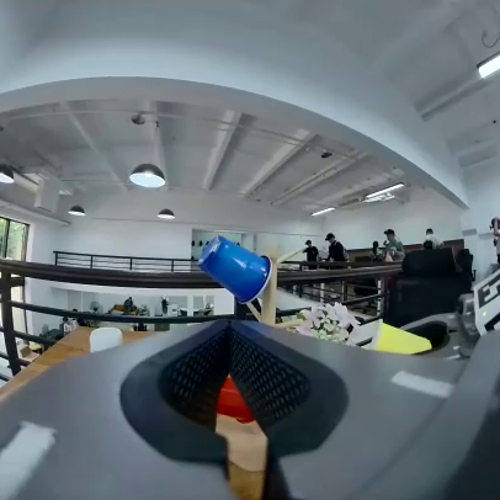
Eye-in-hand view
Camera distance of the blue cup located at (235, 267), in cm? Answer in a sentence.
The camera is separated from the blue cup located at (235, 267) by 21.4 cm.

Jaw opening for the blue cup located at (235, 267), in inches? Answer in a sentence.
A gripper closing on the blue cup located at (235, 267) needs an opening of about 2.1 in.

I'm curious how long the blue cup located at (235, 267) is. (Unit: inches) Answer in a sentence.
Along its longest axis, the blue cup located at (235, 267) measures 3.4 in.

